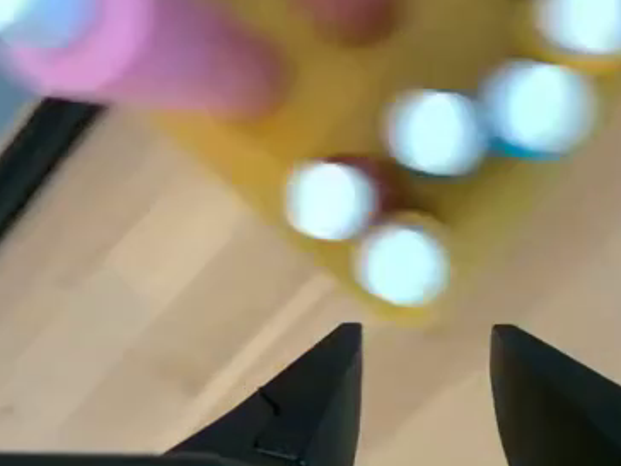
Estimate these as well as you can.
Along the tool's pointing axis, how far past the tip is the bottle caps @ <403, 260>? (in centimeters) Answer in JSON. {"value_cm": 7.8}
